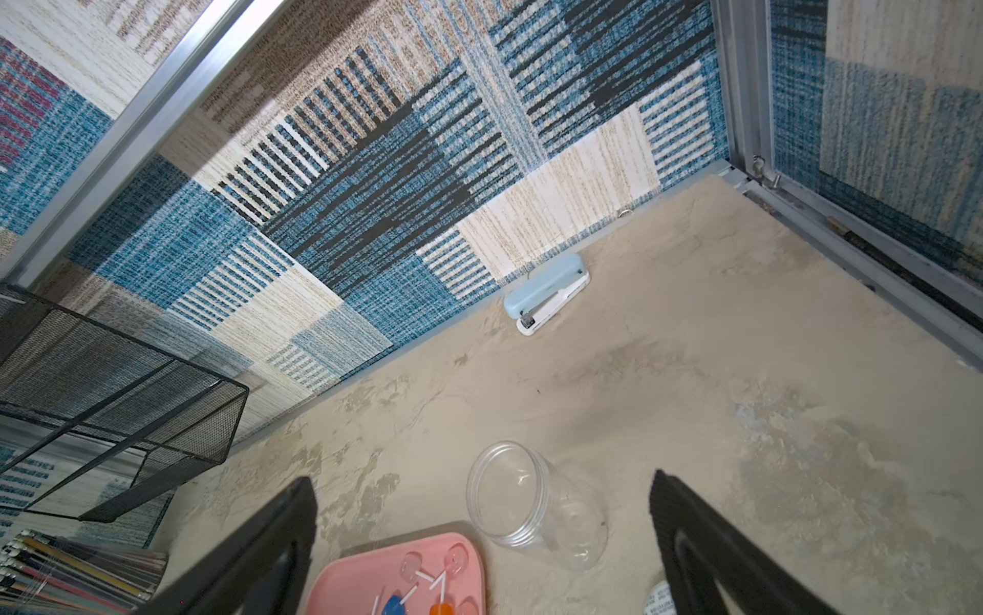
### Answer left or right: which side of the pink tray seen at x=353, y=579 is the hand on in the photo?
Right.

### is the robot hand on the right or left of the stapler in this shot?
Left.

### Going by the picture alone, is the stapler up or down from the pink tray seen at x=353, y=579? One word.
Up.

